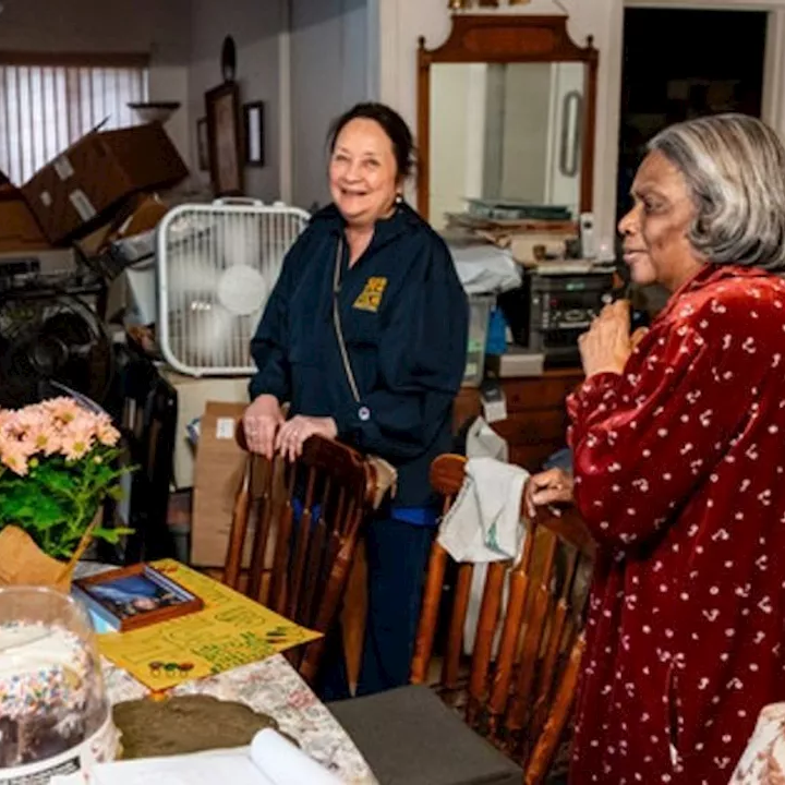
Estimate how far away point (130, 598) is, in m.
1.618
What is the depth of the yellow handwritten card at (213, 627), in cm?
149.2
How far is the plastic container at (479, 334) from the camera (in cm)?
358.2
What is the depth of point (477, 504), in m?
1.567
